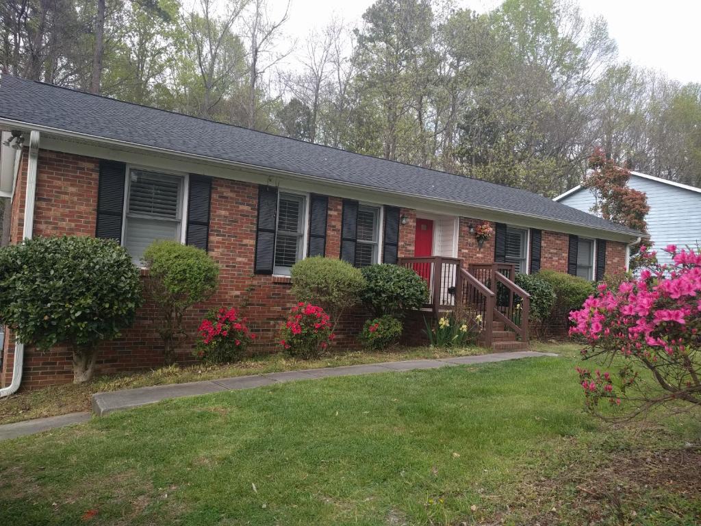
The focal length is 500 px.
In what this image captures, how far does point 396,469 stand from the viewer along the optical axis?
3387 millimetres

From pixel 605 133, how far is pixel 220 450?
27632 millimetres

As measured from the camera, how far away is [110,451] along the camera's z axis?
3.79 meters

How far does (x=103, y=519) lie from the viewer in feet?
9.35

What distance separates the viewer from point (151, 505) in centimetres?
299

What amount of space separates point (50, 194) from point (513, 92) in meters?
21.8

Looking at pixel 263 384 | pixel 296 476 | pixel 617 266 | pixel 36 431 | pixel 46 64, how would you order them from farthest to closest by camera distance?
1. pixel 46 64
2. pixel 617 266
3. pixel 263 384
4. pixel 36 431
5. pixel 296 476

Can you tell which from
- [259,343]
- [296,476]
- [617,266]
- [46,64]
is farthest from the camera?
[46,64]

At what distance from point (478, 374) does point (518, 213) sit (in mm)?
6236

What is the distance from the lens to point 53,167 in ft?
22.3

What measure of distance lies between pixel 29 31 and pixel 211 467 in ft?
62.0

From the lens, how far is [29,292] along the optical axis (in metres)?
5.62

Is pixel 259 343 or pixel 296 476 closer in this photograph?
pixel 296 476

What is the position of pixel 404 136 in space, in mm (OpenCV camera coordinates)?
(2375, -5581, 22125)

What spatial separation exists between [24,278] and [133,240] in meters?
1.97

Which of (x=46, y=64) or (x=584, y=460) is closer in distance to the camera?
(x=584, y=460)

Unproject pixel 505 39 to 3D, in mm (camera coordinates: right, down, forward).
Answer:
(8444, -12172, 27266)

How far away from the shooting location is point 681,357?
9.46 feet

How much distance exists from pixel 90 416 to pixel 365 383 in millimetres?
2910

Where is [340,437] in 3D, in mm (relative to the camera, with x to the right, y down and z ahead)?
(-79, 1382, 3971)

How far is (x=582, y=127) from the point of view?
25.3 metres

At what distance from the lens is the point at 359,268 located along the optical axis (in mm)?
9344

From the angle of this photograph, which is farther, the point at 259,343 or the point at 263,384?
the point at 259,343
